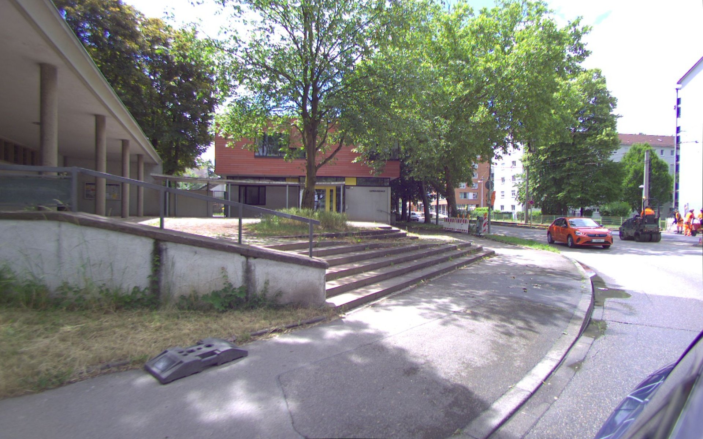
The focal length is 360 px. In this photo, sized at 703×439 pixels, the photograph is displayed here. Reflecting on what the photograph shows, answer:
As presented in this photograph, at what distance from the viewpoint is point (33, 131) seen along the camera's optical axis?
50.8 feet

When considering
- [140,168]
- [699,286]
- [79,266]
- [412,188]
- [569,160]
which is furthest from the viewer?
[569,160]

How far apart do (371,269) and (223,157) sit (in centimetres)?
2328

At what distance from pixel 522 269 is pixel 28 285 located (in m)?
9.23

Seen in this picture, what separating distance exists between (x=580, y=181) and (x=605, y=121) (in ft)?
23.1

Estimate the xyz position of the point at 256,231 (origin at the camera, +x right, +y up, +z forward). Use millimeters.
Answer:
(-2376, -412, 9566)

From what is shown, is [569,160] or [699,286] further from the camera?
[569,160]

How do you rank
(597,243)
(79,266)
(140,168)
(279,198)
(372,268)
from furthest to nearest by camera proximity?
(279,198) → (140,168) → (597,243) → (372,268) → (79,266)

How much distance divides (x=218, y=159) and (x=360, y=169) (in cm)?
1079

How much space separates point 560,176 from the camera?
46.5m

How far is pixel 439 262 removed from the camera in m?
9.04

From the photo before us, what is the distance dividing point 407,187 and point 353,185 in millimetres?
16601

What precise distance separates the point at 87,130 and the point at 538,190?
4960 centimetres

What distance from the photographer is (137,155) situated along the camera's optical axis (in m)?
21.1

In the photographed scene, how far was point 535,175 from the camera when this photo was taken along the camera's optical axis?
161ft

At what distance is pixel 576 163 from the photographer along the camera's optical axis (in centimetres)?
4426

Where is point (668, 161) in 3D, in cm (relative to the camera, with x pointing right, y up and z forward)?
(5364, 866, 6065)

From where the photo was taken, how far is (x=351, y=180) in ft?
94.5

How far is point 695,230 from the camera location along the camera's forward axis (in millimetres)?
24691

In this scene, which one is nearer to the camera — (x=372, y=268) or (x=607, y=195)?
(x=372, y=268)

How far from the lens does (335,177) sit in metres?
28.7

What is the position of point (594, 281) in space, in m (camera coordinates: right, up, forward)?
(5.48, -1.40, 8.05)

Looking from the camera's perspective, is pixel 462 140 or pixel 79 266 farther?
pixel 462 140
